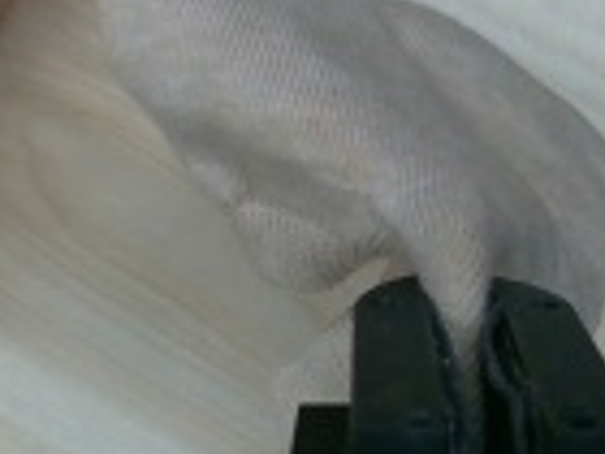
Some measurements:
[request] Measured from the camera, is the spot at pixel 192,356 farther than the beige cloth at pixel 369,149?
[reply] Yes.
